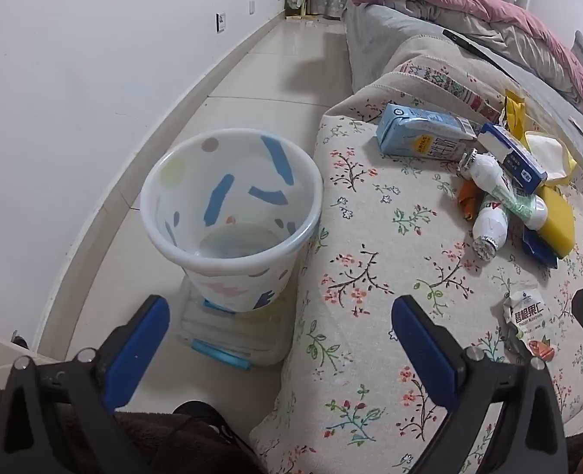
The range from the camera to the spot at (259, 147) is 12.3 inches.
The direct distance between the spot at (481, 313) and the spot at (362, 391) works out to 4.9 inches.
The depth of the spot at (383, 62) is 17.1 inches.
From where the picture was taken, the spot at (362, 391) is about 5.9 inches away.
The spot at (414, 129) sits 9.5 inches from the camera.
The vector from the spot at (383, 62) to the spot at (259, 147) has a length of 13.9 inches.
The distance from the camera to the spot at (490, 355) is 6.3 inches.
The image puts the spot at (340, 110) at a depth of 12.3 inches.
